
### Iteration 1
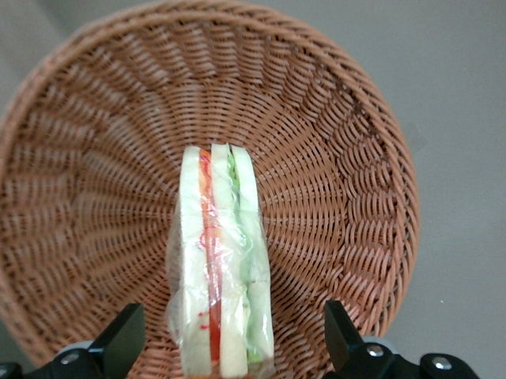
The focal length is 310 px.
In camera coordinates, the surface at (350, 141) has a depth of 23 cm.
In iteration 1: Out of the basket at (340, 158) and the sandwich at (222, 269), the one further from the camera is the basket.

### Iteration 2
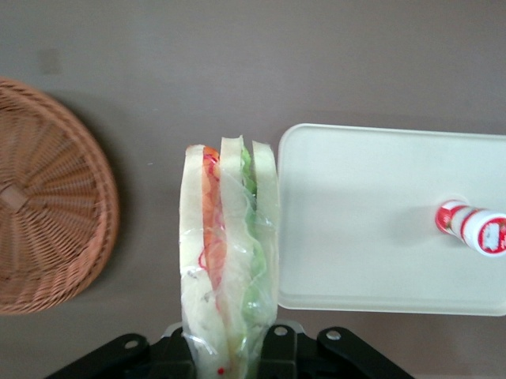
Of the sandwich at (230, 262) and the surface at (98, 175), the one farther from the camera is the surface at (98, 175).
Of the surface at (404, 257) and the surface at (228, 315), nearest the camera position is the surface at (228, 315).
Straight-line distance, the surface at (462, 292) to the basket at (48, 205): 60 cm.
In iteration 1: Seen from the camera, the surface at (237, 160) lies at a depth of 20 cm.
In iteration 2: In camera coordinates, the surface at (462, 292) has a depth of 46 cm.
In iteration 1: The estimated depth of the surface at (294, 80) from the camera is 22 cm.
